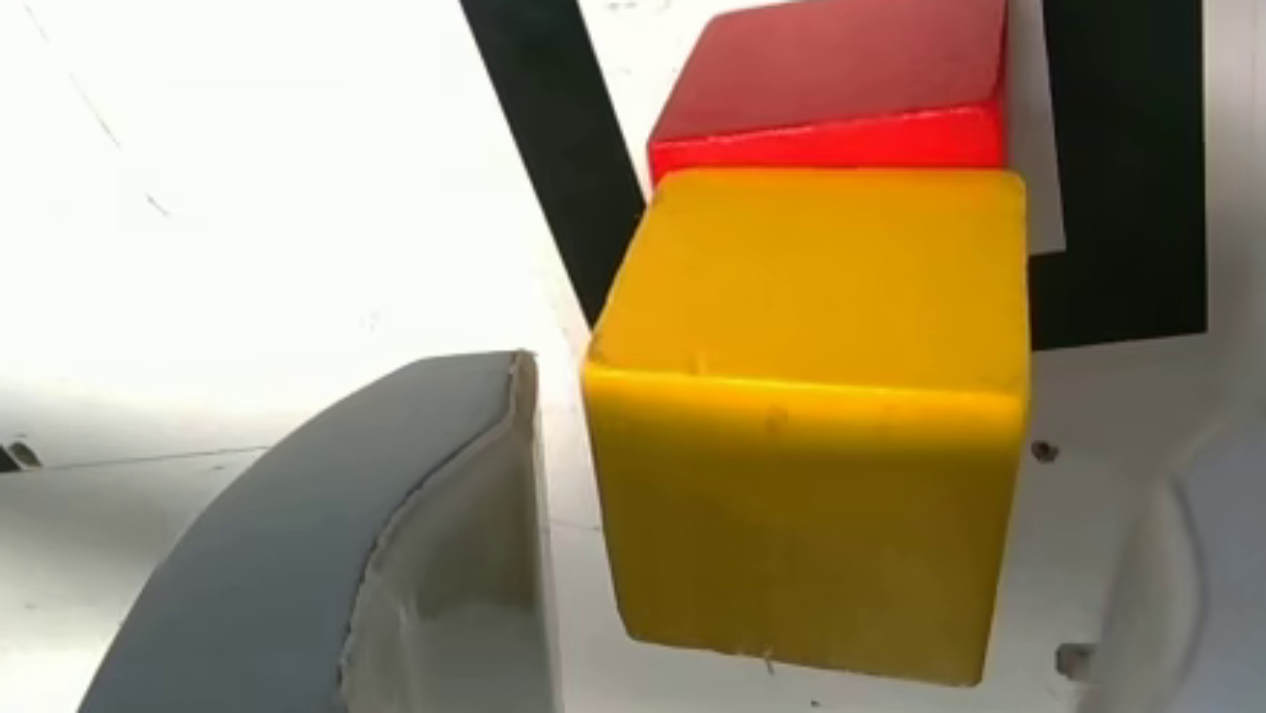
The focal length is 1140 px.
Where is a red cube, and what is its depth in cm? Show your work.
Location: (885, 76)
Edge pixels: (678, 82), (1002, 69)
Apparent span = sqrt((1002 - 678)**2 + (82 - 69)**2) = 324 px
Physical span ~ 3.9 cm
Distance = focal length * physical span / apparent span = 1140 * 3.9 / 324 = 13.7 cm
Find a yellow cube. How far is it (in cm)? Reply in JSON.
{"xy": [806, 366], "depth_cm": 10.2}
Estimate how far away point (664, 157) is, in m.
0.132
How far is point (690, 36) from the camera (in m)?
0.165
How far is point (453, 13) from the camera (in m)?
0.174
